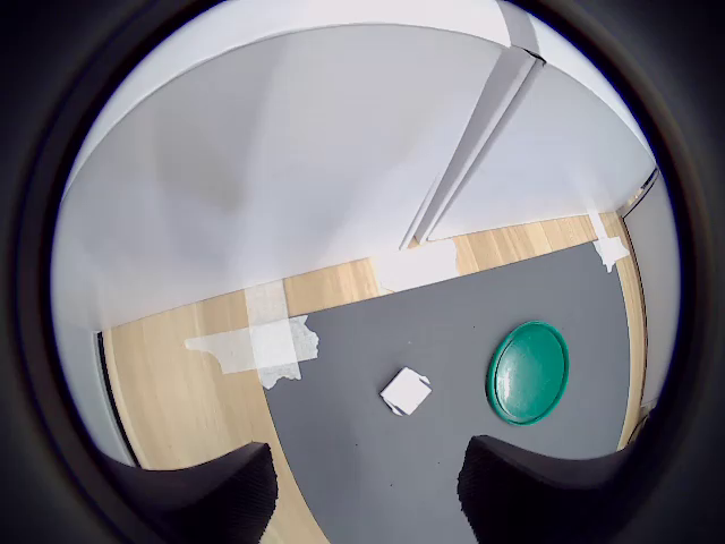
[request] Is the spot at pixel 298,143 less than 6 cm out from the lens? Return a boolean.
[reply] False
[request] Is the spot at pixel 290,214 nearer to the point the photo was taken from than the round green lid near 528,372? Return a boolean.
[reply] True
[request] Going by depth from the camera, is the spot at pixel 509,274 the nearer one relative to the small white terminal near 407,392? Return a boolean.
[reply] False
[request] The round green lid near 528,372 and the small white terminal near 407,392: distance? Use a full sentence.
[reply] The straight-line distance between the round green lid near 528,372 and the small white terminal near 407,392 is 101 mm.
